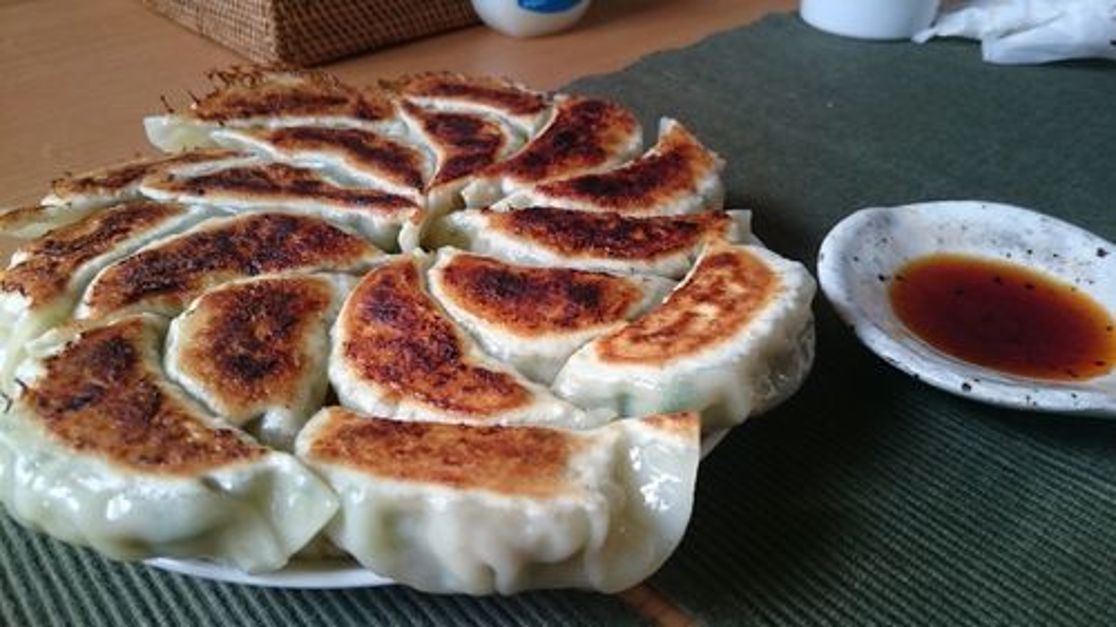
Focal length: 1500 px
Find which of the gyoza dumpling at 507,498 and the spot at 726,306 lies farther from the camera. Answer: The spot at 726,306 is further.
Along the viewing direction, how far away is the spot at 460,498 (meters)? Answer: About 0.318 meters.
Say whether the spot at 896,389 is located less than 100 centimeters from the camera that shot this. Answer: yes
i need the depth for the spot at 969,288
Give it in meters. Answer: It's roughly 0.465 meters from the lens.
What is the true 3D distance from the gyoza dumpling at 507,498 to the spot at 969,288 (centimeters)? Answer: approx 20.8 centimeters
